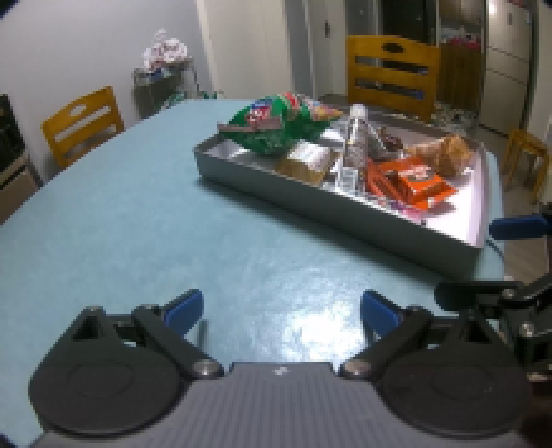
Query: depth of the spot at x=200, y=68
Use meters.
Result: 1.44 meters
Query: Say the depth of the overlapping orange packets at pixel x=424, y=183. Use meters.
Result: 0.20 meters
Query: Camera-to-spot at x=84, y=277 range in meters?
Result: 0.21 meters
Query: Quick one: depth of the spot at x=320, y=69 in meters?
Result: 2.66 meters
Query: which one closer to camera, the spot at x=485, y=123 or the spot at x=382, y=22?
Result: the spot at x=485, y=123
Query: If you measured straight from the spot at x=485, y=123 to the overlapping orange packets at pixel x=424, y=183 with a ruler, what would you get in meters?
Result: 3.41 meters
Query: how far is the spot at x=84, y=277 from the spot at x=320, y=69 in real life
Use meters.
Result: 3.26 meters
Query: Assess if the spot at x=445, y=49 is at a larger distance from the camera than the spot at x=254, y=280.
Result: yes
